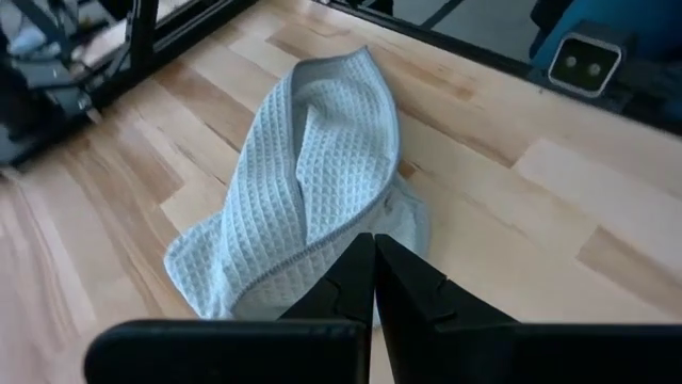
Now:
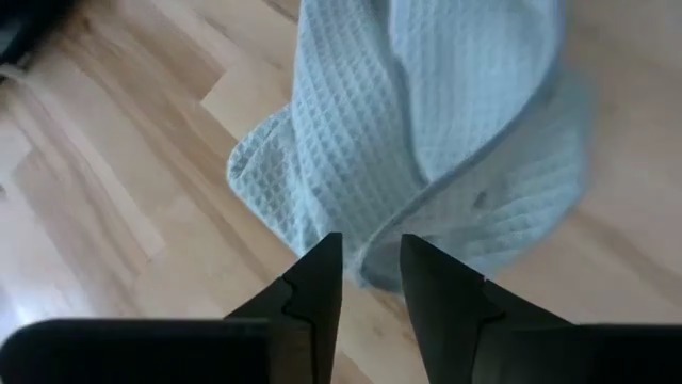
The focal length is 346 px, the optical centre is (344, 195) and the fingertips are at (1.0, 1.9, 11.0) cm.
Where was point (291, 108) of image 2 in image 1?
[223, 211]
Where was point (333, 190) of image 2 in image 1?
[238, 269]
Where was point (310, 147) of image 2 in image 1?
[228, 237]
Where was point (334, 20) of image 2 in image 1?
[264, 155]
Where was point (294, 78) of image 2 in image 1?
[229, 190]
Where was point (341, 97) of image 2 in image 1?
[256, 204]
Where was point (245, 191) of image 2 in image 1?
[175, 272]
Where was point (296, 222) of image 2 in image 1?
[211, 299]
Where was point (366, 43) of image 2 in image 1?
[282, 171]
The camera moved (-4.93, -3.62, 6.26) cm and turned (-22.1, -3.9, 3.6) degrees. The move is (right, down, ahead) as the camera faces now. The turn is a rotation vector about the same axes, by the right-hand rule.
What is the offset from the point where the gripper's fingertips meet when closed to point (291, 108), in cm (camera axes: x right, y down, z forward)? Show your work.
Same point in image 1: (223, 211)
Lens distortion: small
Without the rotation = (223, 211) rotated by (22.1, 3.9, -3.6) degrees = (240, 81)
Parallax in x = 240 - 291 = -51 px
Pixels from centre = 240 - 344 = -104 px
Depth = (focal length * move right - pixels from centre * move ahead) / parallax = (346 * (-4.93) - (-104) * 6.26) / (-51) = (-1705.78 - (-651.04)) / (-51) = -1054.74 / (-51) = 20.7 cm
Right of the camera = (x - centre x) * depth / focal length = (291 - 344) * 20.7 / 346 = -3.2 cm
Down from the camera = (y - centre y) * depth / focal length = (108 - 195) * 20.7 / 346 = -5.2 cm
Offset = (right, down, depth) - fingertips = (-3.2, -5.2, 20.7) - (1.0, 1.9, 11.0) = (-4.2, -7.1, 9.7) cm
Between the fingers? no
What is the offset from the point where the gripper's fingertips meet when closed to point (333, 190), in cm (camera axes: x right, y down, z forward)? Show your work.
Same point in image 1: (238, 269)
Lens distortion: small
Without the rotation = (238, 269) rotated by (22.1, 3.9, -3.6) degrees = (265, 139)
Parallax in x = 265 - 333 = -68 px
Pixels from centre = 265 - 344 = -79 px
Depth = (focal length * move right - pixels from centre * move ahead) / parallax = (346 * (-4.93) - (-79) * 6.26) / (-68) = (-1705.78 - (-494.54)) / (-68) = -1211.24 / (-68) = 17.8 cm
Right of the camera = (x - centre x) * depth / focal length = (333 - 344) * 17.8 / 346 = -0.6 cm
Down from the camera = (y - centre y) * depth / focal length = (190 - 195) * 17.8 / 346 = -0.3 cm
Offset = (right, down, depth) - fingertips = (-0.6, -0.3, 17.8) - (1.0, 1.9, 11.0) = (-1.6, -2.2, 6.8) cm
Between the fingers? no
